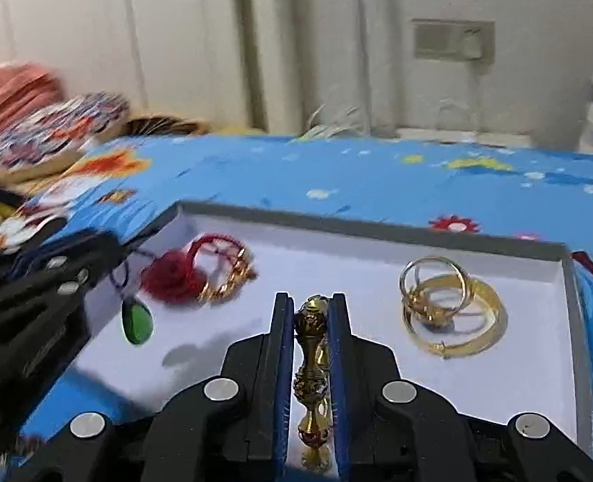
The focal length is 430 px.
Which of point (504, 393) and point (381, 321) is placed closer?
point (504, 393)

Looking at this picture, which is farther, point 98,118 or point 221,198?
point 98,118

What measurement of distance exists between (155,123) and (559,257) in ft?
2.99

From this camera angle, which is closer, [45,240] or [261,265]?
[261,265]

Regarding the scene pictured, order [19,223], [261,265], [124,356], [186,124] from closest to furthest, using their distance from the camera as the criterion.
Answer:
1. [124,356]
2. [261,265]
3. [19,223]
4. [186,124]

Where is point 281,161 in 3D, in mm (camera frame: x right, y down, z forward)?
(-16, -82, 439)

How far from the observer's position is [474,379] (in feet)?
0.66

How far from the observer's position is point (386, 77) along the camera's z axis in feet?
2.86

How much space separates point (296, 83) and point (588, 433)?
912mm

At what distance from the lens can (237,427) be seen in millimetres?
72

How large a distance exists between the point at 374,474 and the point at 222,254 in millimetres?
248

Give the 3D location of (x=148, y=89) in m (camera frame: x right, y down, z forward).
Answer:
(-0.406, -0.406, 1.064)

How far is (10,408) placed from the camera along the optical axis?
8.1 cm

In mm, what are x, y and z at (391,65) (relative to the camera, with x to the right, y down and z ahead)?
(205, -377, 854)

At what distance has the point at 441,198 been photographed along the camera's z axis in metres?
0.35

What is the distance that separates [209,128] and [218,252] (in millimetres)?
765

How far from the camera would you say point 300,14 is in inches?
33.73

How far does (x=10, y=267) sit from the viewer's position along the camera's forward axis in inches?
5.96

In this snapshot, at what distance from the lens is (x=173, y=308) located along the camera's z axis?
274mm

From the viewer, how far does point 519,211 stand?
32.5 centimetres

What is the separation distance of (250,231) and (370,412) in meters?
0.25

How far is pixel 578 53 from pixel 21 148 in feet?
3.82

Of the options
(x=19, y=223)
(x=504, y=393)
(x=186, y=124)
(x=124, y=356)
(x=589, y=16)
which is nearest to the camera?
(x=504, y=393)
